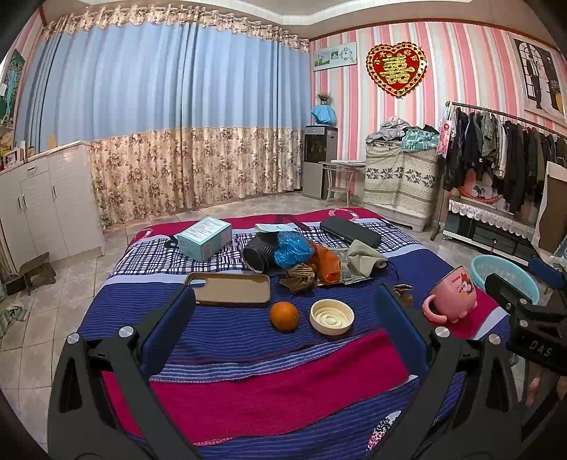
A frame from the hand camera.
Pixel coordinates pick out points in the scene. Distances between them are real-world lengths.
Q: What's the distance between the spot at (444, 219) and the spot at (169, 188)?
A: About 2.95 m
Q: Distance of the spot at (459, 317) from the lens?
A: About 0.24 m
Q: Depth of the spot at (101, 182) from the viewer?
A: About 1.56 m
Q: Between the spot at (459, 317) and the spot at (295, 164), what's the distance?
A: About 3.05 m
